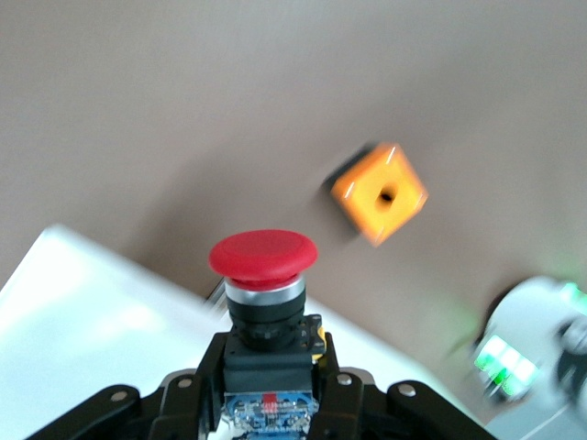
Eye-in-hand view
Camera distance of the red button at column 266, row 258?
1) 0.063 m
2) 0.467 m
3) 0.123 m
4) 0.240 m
3

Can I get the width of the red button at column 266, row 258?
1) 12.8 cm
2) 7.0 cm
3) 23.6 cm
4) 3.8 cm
4

